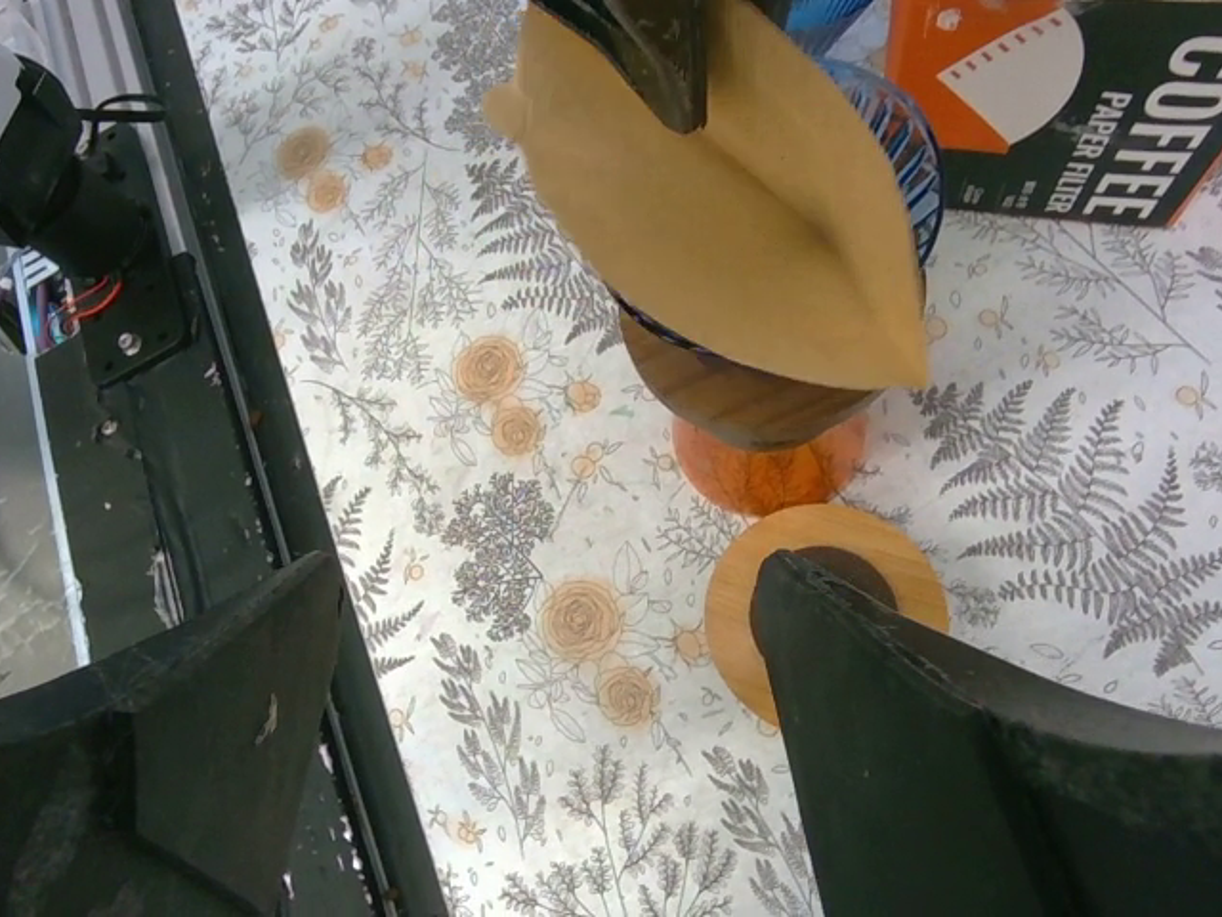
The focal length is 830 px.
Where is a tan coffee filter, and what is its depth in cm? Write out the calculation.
Position in the image: (737, 220)
Edge pixels: (614, 287), (844, 98)
Apparent size = √((844 - 614)² + (287 - 98)²) = 298 px
Real size ≈ 6.1 cm
Distance from the camera = focal length × real size / apparent size = 830 × 6.1 / 298 = 17.0 cm
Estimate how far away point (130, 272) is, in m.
0.54
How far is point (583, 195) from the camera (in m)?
0.20
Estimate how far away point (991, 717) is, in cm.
7.4
